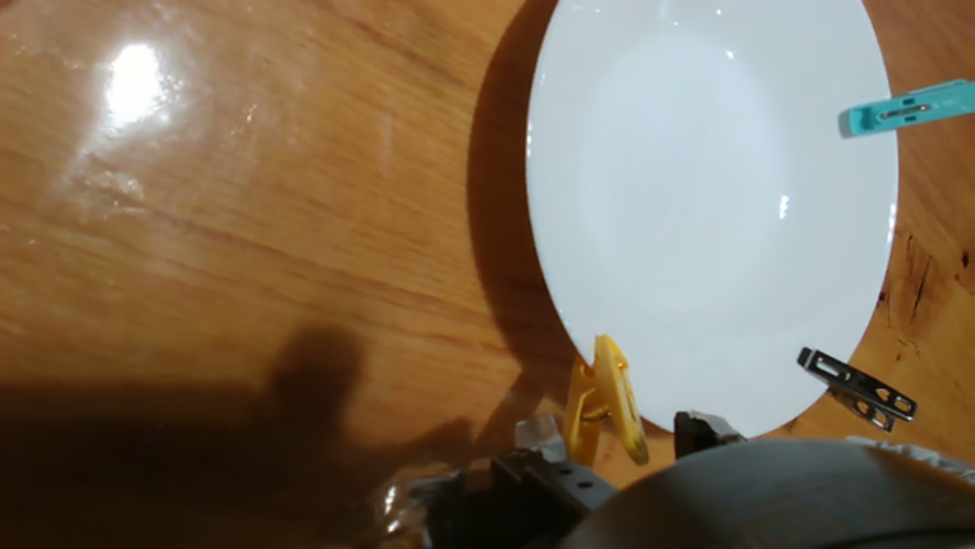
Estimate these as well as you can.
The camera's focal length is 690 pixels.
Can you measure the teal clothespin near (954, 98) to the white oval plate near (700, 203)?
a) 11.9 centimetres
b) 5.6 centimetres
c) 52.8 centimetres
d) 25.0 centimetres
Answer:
a
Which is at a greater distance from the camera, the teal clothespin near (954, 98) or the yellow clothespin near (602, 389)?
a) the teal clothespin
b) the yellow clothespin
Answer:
a
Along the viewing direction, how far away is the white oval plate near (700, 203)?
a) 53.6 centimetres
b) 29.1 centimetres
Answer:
b
